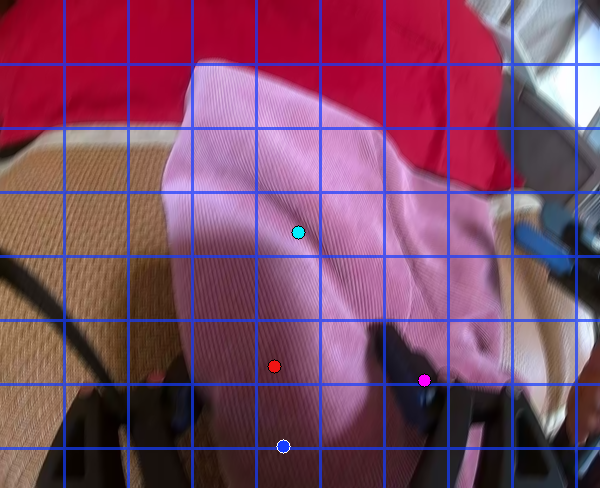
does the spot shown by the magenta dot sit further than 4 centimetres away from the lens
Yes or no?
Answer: Yes.
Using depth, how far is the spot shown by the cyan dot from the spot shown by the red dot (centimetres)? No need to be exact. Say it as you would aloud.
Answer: Five centimetres.
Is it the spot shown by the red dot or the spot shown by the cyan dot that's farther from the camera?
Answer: The spot shown by the cyan dot.
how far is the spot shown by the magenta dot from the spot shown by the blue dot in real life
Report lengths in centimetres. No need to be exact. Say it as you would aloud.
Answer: Five centimetres.
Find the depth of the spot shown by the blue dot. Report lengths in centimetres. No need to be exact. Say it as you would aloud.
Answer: Six centimetres.
